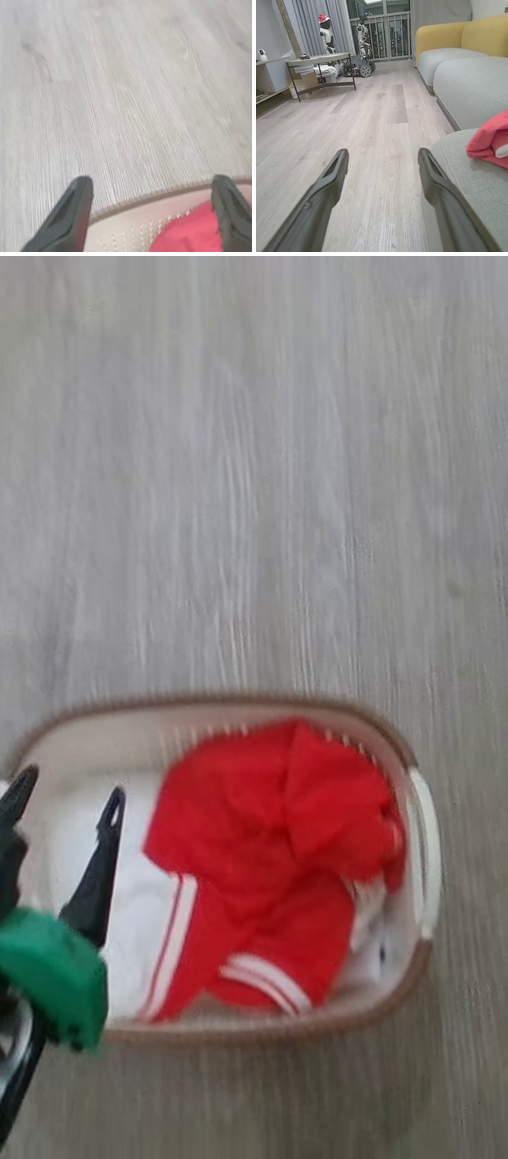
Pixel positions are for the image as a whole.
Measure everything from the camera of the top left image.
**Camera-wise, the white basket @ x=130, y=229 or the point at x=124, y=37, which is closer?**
The white basket @ x=130, y=229.

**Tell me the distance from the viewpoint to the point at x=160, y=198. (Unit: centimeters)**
36.2 cm.

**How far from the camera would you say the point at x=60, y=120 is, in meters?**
0.660 m.

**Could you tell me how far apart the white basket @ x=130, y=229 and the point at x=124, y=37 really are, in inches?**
23.9 in.

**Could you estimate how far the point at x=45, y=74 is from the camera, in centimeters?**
76.3 cm.

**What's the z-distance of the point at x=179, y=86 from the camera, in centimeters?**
71.7 cm.

